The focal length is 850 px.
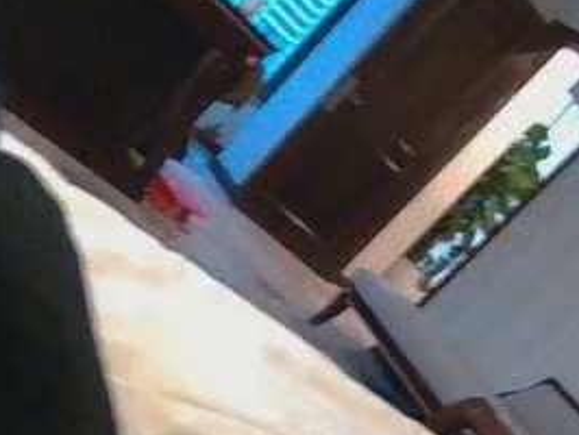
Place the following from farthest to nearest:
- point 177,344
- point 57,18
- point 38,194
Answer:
point 57,18 → point 177,344 → point 38,194

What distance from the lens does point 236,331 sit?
62.2cm

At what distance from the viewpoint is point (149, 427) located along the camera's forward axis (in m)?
0.40

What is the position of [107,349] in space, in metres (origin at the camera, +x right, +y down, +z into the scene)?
(-0.093, 0.068, 0.432)

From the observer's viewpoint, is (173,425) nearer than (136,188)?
Yes

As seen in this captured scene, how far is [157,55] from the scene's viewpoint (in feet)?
11.00

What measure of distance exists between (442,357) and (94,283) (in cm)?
320.5

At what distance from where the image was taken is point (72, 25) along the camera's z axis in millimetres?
3157

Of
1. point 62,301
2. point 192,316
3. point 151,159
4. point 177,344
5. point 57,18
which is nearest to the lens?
point 62,301

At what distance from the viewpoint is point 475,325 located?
4.37 m

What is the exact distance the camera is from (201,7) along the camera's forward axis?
3.15 m

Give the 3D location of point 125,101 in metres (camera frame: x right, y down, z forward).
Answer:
(-0.636, -0.441, 3.407)

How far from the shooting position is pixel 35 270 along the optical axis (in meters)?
0.33

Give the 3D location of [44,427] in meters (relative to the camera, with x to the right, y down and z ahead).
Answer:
(-0.085, 0.073, 0.290)

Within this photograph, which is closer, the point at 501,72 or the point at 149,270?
the point at 149,270

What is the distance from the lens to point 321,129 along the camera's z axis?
16.278 ft

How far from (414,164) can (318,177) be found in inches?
23.76

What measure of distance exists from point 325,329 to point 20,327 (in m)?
3.92

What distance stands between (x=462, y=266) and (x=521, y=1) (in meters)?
1.57

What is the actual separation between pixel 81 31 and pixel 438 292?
2395 millimetres

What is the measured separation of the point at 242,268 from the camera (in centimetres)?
390.8

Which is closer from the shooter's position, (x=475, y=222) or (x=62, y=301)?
(x=62, y=301)

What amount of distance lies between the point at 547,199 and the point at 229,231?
1675 millimetres
